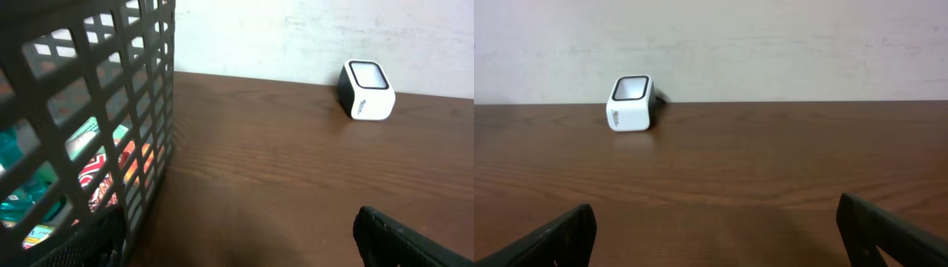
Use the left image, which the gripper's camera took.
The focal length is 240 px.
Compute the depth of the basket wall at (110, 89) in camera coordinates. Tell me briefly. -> 5.7 inches.
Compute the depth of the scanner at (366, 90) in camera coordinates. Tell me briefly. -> 18.8 inches.
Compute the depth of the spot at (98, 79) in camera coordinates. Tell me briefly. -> 5.2 inches.
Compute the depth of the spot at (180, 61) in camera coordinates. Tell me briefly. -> 24.4 inches.
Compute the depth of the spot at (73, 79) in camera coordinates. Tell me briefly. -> 4.4 inches.
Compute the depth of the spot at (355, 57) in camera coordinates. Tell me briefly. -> 22.9 inches.
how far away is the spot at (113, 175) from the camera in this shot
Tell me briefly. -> About 6.6 inches from the camera.
